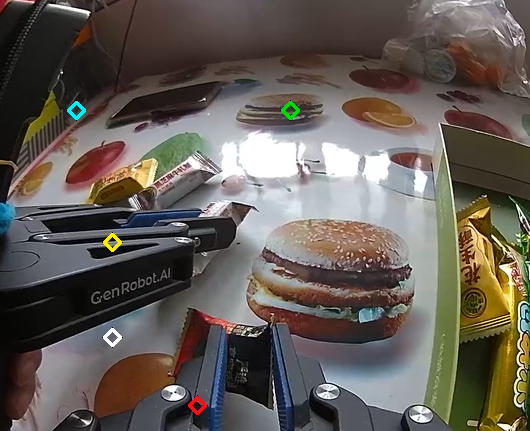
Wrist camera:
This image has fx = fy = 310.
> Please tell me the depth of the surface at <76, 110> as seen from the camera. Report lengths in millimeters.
532 millimeters
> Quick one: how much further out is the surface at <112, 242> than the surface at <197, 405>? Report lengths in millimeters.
28 millimeters
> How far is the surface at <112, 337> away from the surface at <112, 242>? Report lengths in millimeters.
97 millimeters
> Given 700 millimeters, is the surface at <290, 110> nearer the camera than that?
Yes
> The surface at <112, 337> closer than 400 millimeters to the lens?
Yes
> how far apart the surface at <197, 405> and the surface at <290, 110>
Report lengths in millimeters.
304 millimeters
